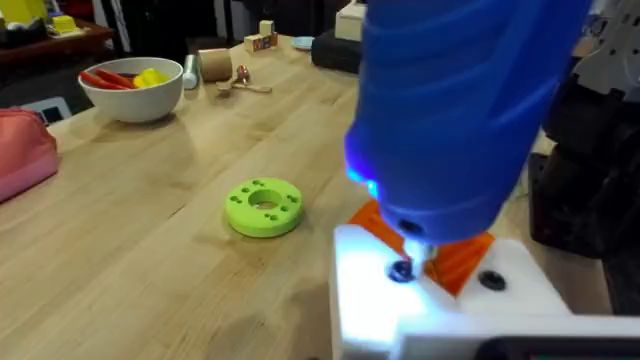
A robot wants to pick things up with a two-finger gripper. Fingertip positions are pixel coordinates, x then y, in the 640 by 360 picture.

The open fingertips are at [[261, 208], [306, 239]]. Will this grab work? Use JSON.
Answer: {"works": true}

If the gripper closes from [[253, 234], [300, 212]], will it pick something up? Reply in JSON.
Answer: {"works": false, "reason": "too_narrow"}

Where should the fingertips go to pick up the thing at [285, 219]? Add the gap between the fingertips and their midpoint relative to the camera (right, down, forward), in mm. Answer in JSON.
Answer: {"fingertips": [[262, 207], [283, 251]], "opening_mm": 74, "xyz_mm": [-49, 49, 400]}

